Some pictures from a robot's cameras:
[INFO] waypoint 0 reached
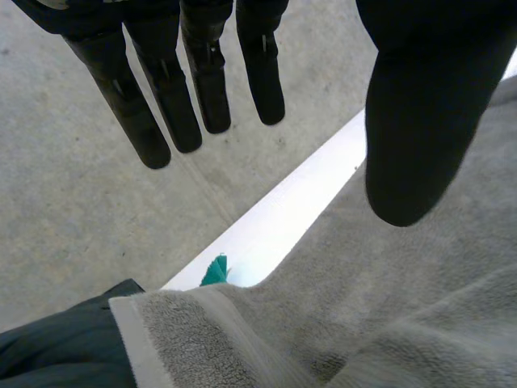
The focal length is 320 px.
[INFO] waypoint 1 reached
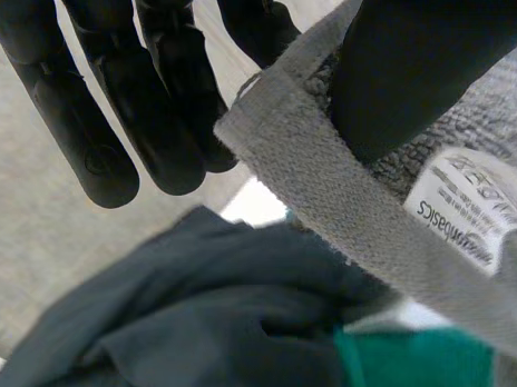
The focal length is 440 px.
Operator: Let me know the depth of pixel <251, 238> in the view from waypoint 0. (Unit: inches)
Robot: It's roughly 22.3 inches from the lens.
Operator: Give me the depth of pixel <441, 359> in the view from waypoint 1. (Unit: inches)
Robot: Close to 11.2 inches.
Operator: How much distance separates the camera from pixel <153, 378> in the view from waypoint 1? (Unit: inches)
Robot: Close to 9.2 inches.
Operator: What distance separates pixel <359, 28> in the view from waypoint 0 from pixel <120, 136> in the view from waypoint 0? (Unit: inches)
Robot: About 27.5 inches apart.
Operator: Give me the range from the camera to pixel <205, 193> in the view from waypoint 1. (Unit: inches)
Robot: I'd say 27.2 inches.
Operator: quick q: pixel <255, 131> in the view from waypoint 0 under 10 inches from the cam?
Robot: No
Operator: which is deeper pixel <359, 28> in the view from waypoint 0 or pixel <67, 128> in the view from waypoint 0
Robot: Pixel <359, 28> in the view from waypoint 0 is the more distant one.
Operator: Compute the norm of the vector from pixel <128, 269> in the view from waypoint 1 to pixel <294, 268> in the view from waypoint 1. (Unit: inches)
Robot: ~4.7 inches
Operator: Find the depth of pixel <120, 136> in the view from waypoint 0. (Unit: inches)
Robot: About 23.7 inches from the camera.
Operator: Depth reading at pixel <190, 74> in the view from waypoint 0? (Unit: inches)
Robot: The camera is 26.0 inches from pixel <190, 74> in the view from waypoint 0.
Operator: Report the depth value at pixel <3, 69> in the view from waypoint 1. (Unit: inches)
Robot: I'd say 21.4 inches.
